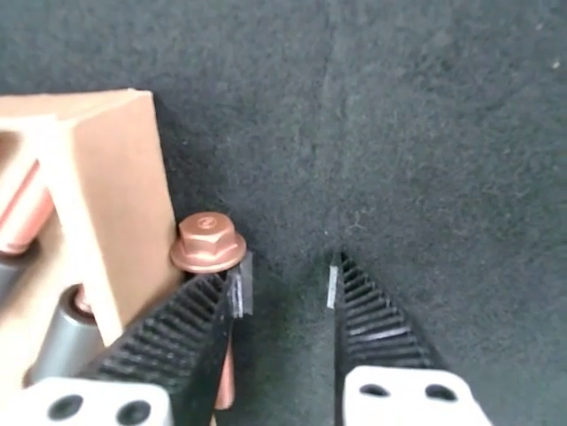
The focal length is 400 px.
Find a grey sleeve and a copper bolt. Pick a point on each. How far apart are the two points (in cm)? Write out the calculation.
Grey sleeve: pixel (58, 341), depth ≈ 12.5 cm
Copper bolt: pixel (208, 242), depth ≈ 11.9 cm
Difference across the image ≈ 5.6 cm
Depth difference = 12.5 − 11.9 = 0.6 cm
Distance = √(difference across the image² + depth difference²) = √(5.6² + 0.6²) = 5.6 cm
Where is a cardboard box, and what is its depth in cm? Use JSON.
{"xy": [116, 196], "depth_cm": 10.4}
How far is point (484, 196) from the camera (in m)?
0.125
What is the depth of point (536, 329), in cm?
14.4
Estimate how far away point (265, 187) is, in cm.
12.9
